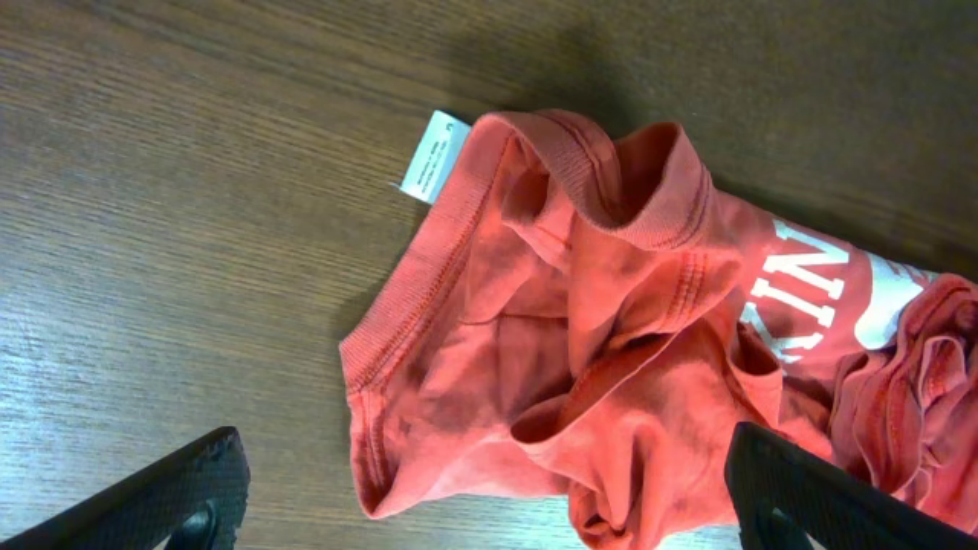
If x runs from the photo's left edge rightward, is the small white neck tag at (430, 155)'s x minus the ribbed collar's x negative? yes
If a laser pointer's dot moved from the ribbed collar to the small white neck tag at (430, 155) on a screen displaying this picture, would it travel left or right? left
